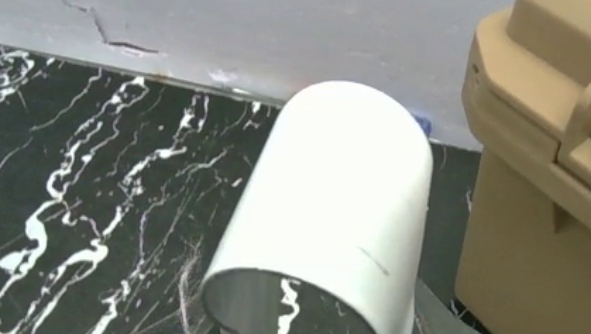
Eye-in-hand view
the spot at pixel (250, 252) observed depth: 10.1 cm
the spot at pixel (429, 330) observed depth: 9.6 cm
the spot at pixel (37, 317) observed depth: 36.8 cm
the spot at pixel (112, 103) observed depth: 51.2 cm
